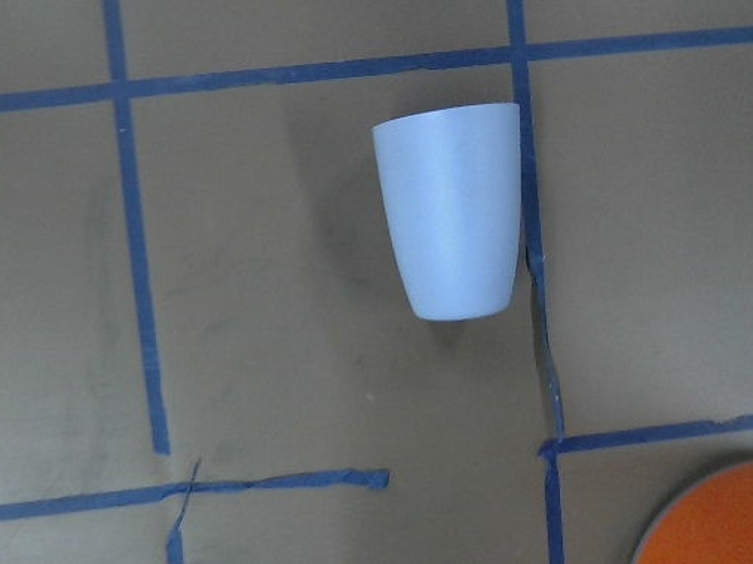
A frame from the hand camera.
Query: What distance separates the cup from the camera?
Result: About 34.3 cm
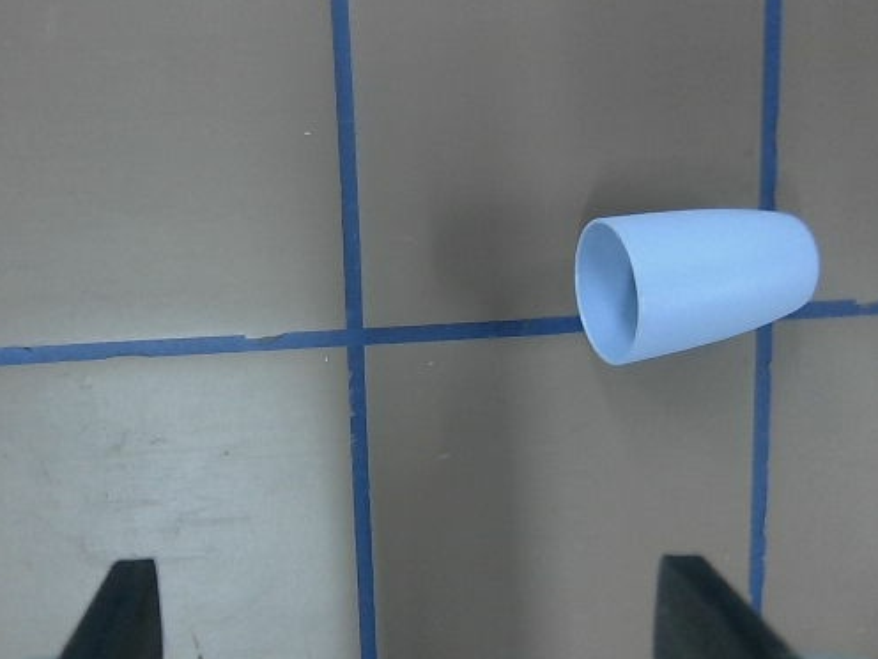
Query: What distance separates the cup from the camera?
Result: About 41.6 cm
